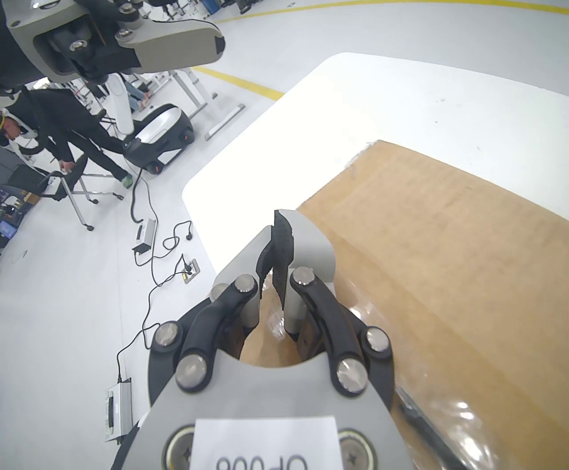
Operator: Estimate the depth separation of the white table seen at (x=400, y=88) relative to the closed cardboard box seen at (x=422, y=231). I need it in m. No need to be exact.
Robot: approx. 0.28 metres
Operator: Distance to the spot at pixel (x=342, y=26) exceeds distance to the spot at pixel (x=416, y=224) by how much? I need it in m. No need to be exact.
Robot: approx. 1.77 metres
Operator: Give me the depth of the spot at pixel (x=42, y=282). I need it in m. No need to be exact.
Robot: approx. 2.10 metres
